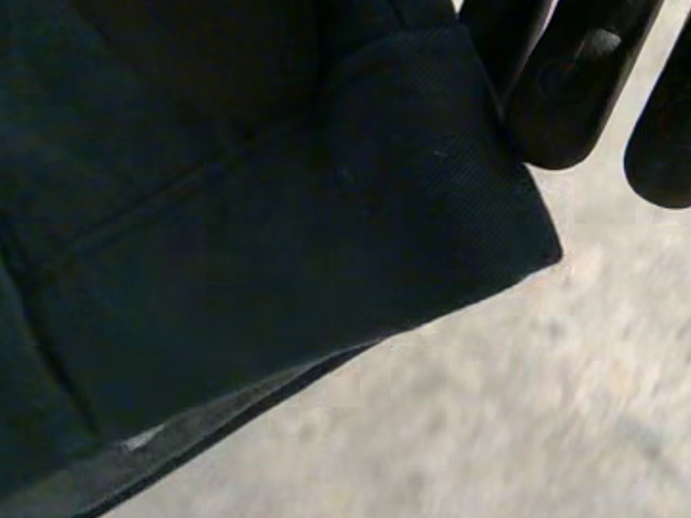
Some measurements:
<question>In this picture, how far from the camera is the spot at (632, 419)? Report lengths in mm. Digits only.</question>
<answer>610</answer>
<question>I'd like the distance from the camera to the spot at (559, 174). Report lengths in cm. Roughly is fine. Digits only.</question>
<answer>69</answer>
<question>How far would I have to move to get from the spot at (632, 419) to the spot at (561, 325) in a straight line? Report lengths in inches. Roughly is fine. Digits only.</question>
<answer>4</answer>
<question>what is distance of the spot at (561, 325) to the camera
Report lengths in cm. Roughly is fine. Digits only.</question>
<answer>65</answer>
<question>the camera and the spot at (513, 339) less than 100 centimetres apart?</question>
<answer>Yep</answer>
